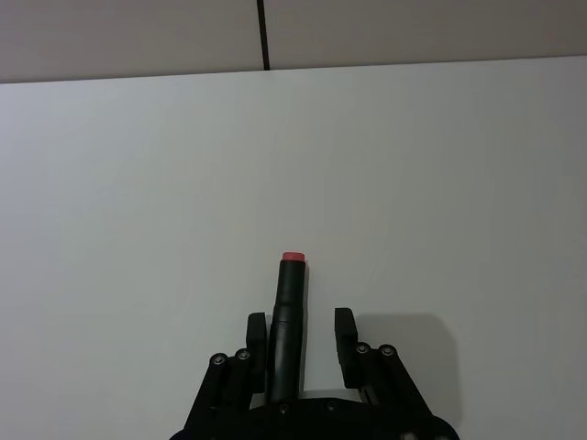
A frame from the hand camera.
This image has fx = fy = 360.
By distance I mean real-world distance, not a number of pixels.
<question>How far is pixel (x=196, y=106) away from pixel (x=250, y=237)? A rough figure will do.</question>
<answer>10 cm</answer>
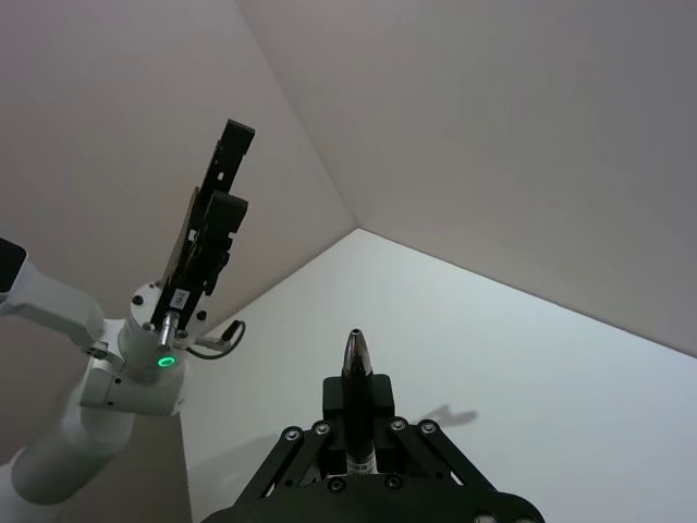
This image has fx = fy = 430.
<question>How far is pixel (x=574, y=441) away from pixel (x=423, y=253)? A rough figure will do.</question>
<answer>43 cm</answer>
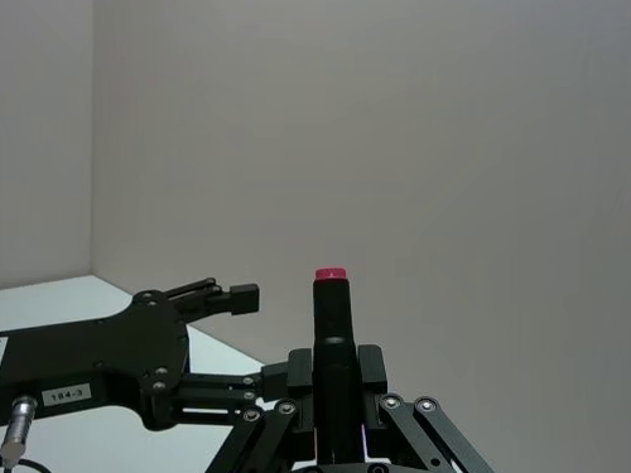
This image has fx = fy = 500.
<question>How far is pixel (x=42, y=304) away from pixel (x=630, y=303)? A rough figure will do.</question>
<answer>73 cm</answer>
